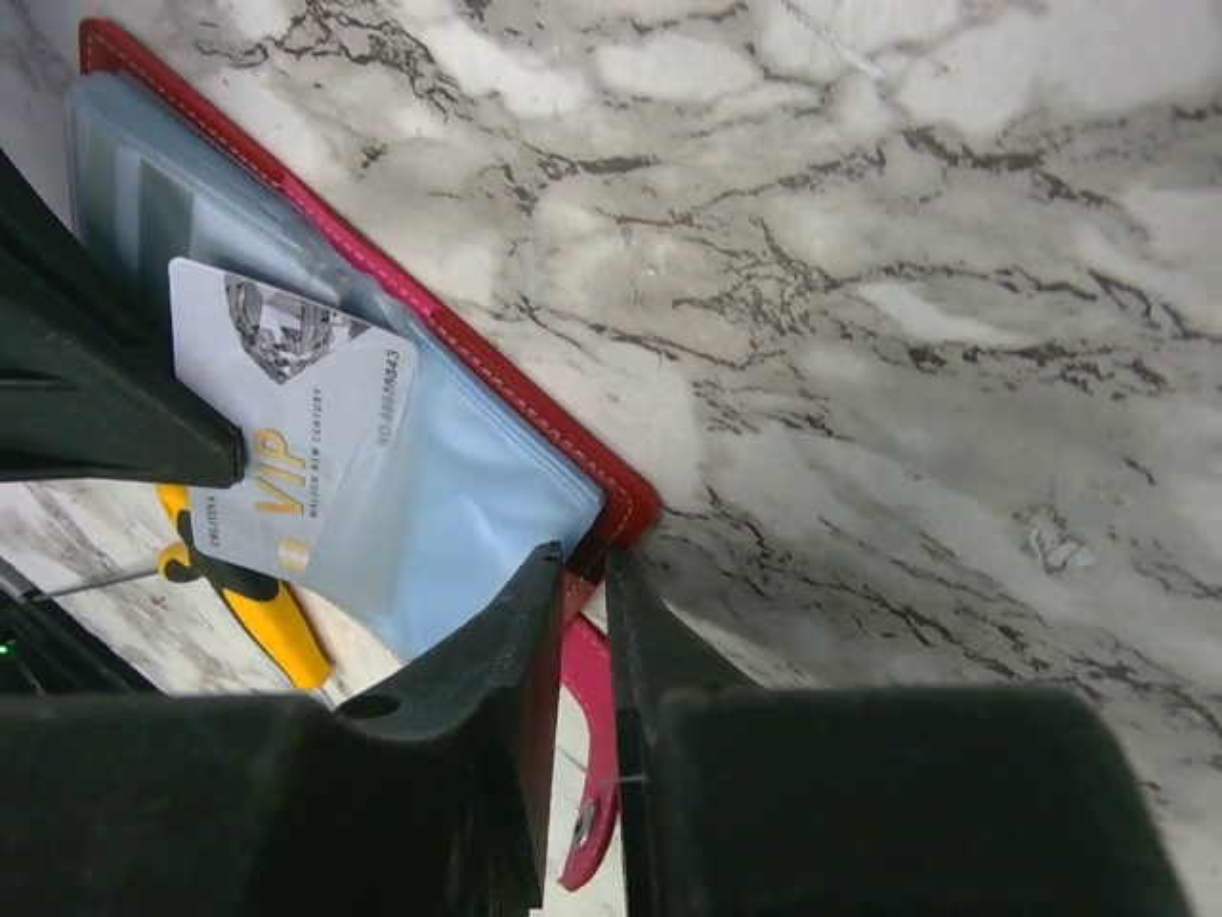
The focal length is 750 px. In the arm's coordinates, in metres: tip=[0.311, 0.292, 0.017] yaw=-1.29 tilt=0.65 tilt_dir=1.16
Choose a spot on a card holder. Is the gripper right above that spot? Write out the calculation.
Card holder: pixel (426, 535)
Where the gripper would land: (593, 556)
Error right in the image ~ -0.042 m
Error up in the image ~ -0.006 m, ignoring height (the point only appears above the landing spot because of the viewpoint)
Image right, in the arm's axes = (cos(yaw), sin(yaw)) = (cos(-1.29), sin(-1.29)) = (0.277, -0.961)
Image up, in the arm's axes = (-sin(yaw), cos(yaw)) = (0.961, 0.277)
Move = error right * image right + error up * image up = -0.042 * (0.277, -0.961) + (-0.006) * (0.961, 0.277) = (-0.017, 0.039) m
Goal = tip + move = (0.311, 0.292) + (-0.017, 0.039) = (0.294, 0.331) m
Distance to move = sqrt((-0.017)**2 + 0.039**2) = 0.043 m
Lined up (within 0.02 m)? 0.043 >= 0.02, so no
